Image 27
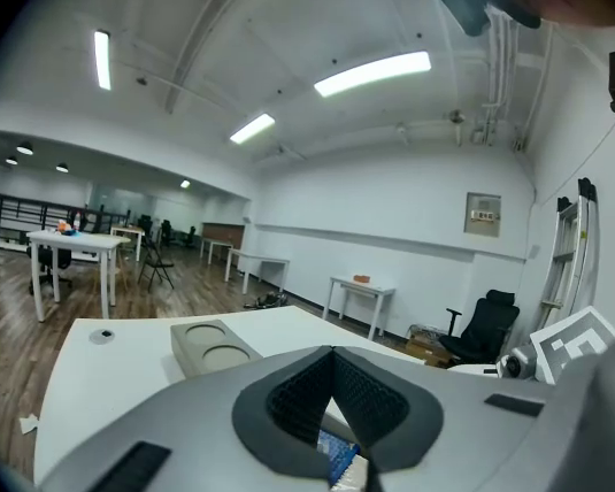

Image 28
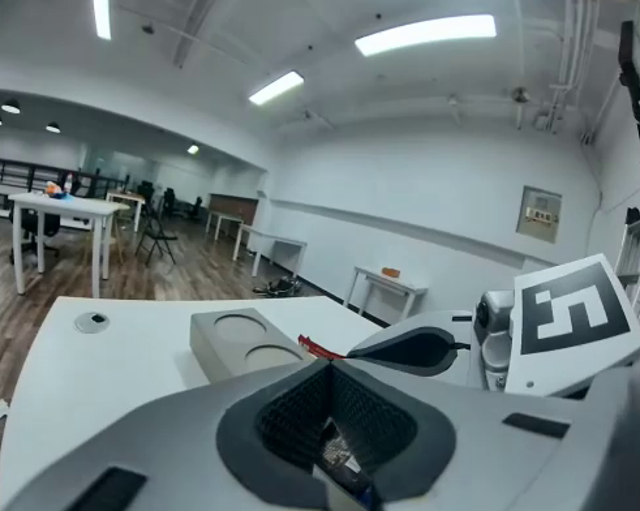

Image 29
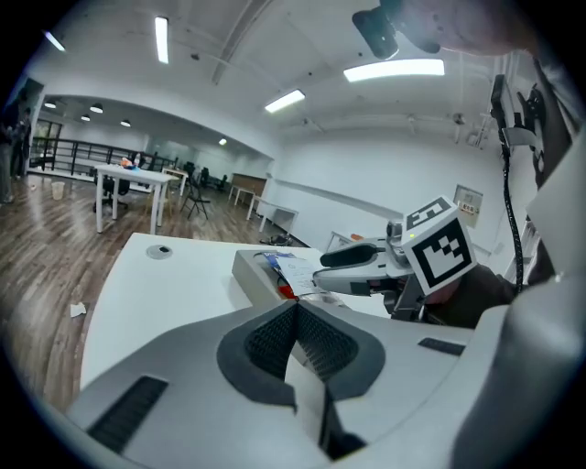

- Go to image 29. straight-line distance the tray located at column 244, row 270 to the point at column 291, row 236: 11.6 ft
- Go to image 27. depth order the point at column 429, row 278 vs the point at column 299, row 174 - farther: the point at column 299, row 174
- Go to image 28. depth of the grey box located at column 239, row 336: 0.8 ft
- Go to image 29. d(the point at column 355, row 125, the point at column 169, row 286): 12.1 ft
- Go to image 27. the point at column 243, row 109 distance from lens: 9.1 ft
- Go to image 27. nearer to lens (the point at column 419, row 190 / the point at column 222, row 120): the point at column 419, row 190
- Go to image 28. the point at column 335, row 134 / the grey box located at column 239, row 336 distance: 12.9 ft
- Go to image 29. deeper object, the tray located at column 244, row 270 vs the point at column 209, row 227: the point at column 209, row 227
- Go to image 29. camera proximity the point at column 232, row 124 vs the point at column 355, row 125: the point at column 355, row 125
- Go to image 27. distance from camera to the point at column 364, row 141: 9.0 ft
